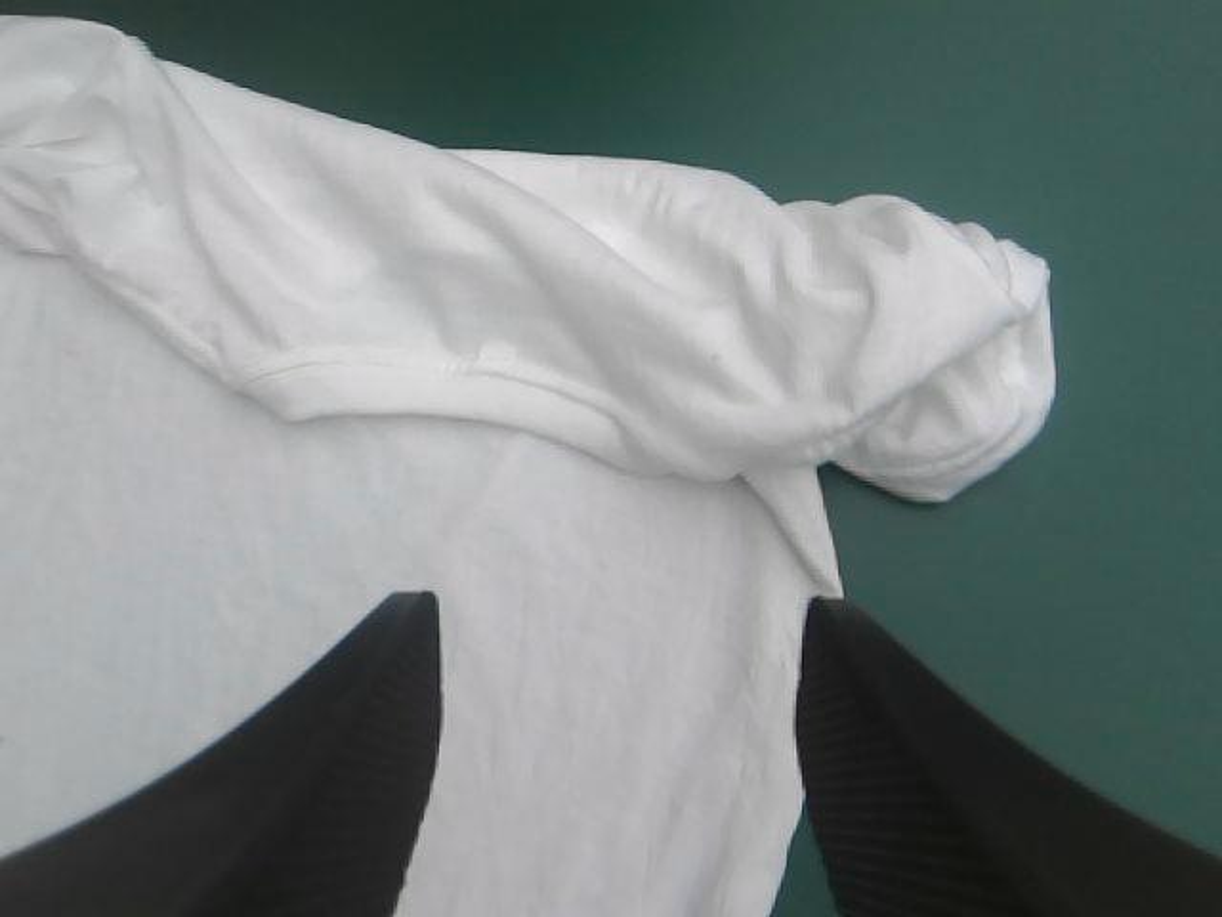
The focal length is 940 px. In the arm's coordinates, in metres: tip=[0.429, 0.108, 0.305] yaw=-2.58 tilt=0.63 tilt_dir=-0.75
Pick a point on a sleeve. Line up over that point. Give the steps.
Sleeve: pixel (663, 319)
Going straight down, the gripper lands at: (722, 657)
Error right in the image ~ -0.020 m
Error up in the image ~ 0.122 m
Image right, in the arm's axes = (cos(yaw), sin(yaw)) = (cos(-2.58), sin(-2.58)) = (-0.846, -0.533)
Image up, in the arm's axes = (-sin(yaw), cos(yaw)) = (0.533, -0.846)
Move = error right * image right + error up * image up = -0.020 * (-0.846, -0.533) + 0.122 * (0.533, -0.846) = (0.082, -0.093) m
Goal = tip + move = (0.429, 0.108) + (0.082, -0.093) = (0.511, 0.015) m
Length of the move = sqrt(0.082**2 + (-0.093)**2) = 0.124 m
Lined up before the move (within 0.02 m)? 0.124 >= 0.02, so no
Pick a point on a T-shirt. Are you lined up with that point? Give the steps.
T-shirt: pixel (329, 363)
Going straight down, the gripper lands at: (722, 657)
Error right in the image ~ -0.154 m
Error up in the image ~ 0.110 m
Image right, in the arm's axes = (cos(yaw), sin(yaw)) = (cos(-2.58), sin(-2.58)) = (-0.846, -0.533)
Image up, in the arm's axes = (-sin(yaw), cos(yaw)) = (0.533, -0.846)
Move = error right * image right + error up * image up = -0.154 * (-0.846, -0.533) + 0.110 * (0.533, -0.846) = (0.189, -0.011) m
Goal = tip + move = (0.429, 0.108) + (0.189, -0.011) = (0.618, 0.097) m
Length of the move = sqrt(0.189**2 + (-0.011)**2) = 0.189 m
Lined up (within 0.02 m)? 0.189 >= 0.02, so no
